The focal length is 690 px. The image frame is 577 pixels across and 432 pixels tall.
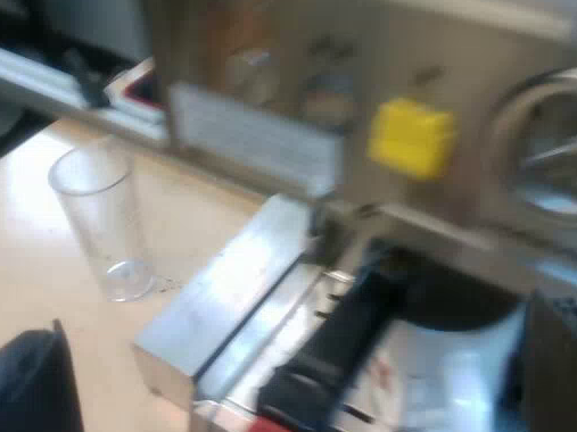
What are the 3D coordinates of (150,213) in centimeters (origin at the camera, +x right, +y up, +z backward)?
(-11.6, 0.2, -58.4)

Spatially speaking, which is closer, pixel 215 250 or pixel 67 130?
pixel 215 250

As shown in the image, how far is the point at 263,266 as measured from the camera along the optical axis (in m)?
0.471

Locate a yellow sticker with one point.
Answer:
(411,135)

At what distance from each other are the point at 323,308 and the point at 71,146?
1.103 feet

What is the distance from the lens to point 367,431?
36.5cm

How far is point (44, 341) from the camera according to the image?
93 millimetres

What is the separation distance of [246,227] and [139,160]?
7.02 inches

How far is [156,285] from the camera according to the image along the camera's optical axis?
1.722ft

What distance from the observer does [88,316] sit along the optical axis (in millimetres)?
506

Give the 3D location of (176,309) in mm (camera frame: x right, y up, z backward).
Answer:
(-72, -61, -450)

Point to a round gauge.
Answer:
(576, 149)

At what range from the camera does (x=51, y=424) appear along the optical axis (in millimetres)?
92

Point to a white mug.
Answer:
(448, 392)

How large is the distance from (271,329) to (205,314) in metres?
0.047

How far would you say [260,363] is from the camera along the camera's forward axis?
40.8 cm

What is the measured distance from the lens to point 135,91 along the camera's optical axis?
0.684 metres

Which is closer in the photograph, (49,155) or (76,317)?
(76,317)

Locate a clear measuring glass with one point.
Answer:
(104, 223)

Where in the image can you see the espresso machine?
(291, 64)

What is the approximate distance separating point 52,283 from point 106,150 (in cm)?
12.4

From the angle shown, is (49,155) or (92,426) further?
(49,155)
